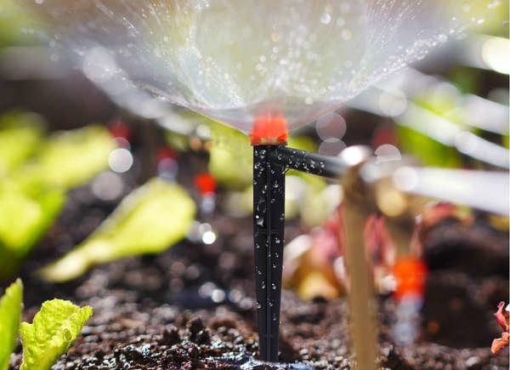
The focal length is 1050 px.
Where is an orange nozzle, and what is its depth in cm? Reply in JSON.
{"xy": [409, 276], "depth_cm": 66.6}
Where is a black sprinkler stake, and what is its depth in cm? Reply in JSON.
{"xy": [275, 228], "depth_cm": 45.0}
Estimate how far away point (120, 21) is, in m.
0.464
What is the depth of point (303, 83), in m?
0.440
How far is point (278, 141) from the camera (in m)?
0.452
